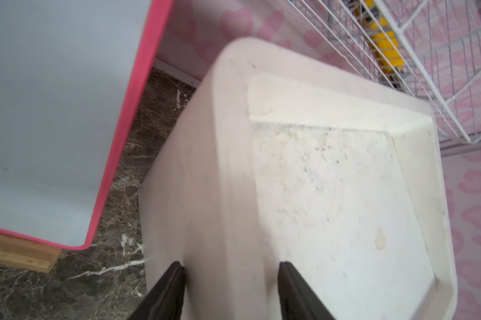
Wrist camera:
Question: lateral delta fingertips to the wooden stand near <24, 252>
Give it in cm. Roughly is fine.
Answer: left by 20

Question: Along the direction of approach, how far does the wooden stand near <24, 252> lie ahead of the tips? Give it in cm. Roughly is fine.
Answer: 6

